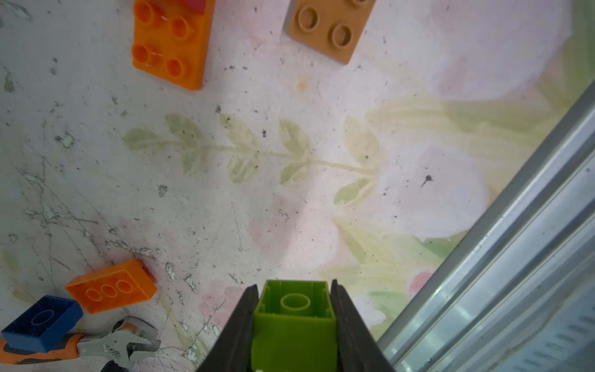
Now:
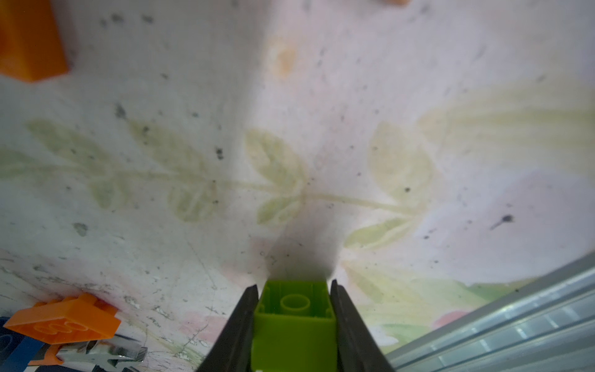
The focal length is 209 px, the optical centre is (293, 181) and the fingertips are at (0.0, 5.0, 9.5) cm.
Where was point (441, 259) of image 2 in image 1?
[398, 213]
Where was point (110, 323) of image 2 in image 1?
[150, 287]
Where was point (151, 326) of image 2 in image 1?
[175, 304]
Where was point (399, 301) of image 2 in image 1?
[378, 261]
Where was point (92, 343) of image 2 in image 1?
[119, 323]
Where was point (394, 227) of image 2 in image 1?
[363, 186]
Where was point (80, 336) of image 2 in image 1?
[122, 301]
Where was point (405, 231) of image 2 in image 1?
[371, 189]
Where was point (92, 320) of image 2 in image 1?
[140, 279]
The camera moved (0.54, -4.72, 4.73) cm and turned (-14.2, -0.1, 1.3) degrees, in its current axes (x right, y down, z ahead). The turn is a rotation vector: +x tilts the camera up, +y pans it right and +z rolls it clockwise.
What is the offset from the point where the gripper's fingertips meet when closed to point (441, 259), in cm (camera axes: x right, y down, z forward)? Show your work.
Match in image 1: (398, 213)
Lens distortion: small
With the camera's turn undone = (398, 213) rotated by (14.2, 0.1, -1.3) degrees = (398, 159)
Disparity in y = 159 - 259 = -100 px
Pixels from centre = 159 - 181 = -22 px
Depth = (focal length * move down - pixels from centre * move ahead) / disparity = (209 * (-4.72) - (-22) * 4.73) / (-100) = (-986.48 - (-104.06)) / (-100) = -882.42 / (-100) = 8.8 cm
Right of the camera ~ 6.3 cm
Down from the camera ~ 3.1 cm
Offset = (right, down, depth) - fingertips = (6.3, 3.1, 8.8) - (0.0, 5.0, 9.5) = (6.3, -1.9, -0.7) cm
If I closed now, would that point be between the fingertips? no
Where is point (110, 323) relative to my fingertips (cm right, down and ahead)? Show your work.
Match in image 1: (150, 287)
Lens distortion: small
With the camera's turn undone = (150, 287) rotated by (14.2, 0.1, -1.3) degrees = (165, 231)
Disparity in y = 231 - 323 = -92 px
Pixels from centre = 231 - 181 = 50 px
Depth = (focal length * move down - pixels from centre * move ahead) / disparity = (209 * (-4.72) - 50 * 4.73) / (-92) = (-986.48 - 236.5) / (-92) = -1222.98 / (-92) = 13.3 cm
Right of the camera ~ -11.7 cm
Down from the camera ~ 8.5 cm
Offset = (right, down, depth) - fingertips = (-11.7, 8.5, 13.3) - (0.0, 5.0, 9.5) = (-11.7, 3.5, 3.8) cm
If I closed now, would that point be between the fingertips? no
